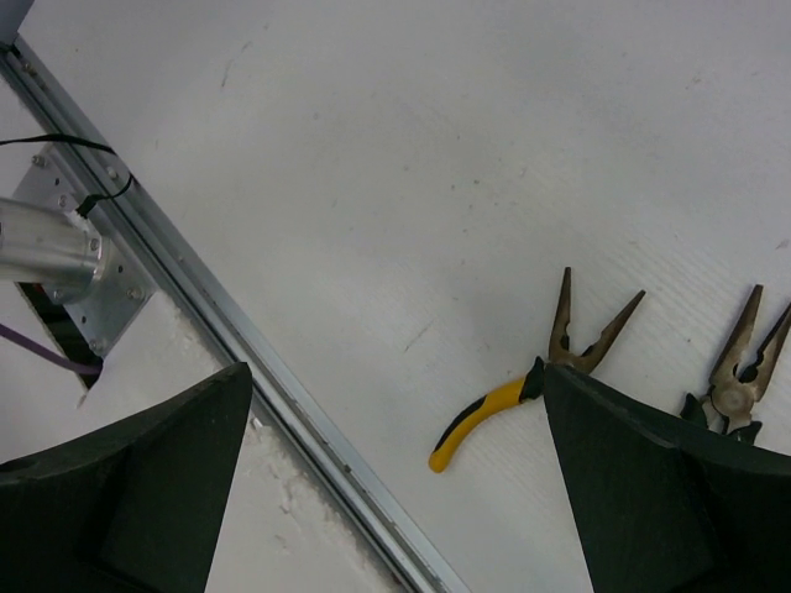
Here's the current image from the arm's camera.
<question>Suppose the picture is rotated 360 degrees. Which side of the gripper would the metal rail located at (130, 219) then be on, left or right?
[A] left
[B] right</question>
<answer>A</answer>
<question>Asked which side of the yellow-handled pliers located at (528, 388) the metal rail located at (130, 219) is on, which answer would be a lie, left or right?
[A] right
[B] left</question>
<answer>A</answer>
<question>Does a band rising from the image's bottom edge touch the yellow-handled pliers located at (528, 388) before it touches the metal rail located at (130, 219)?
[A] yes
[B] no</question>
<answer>A</answer>
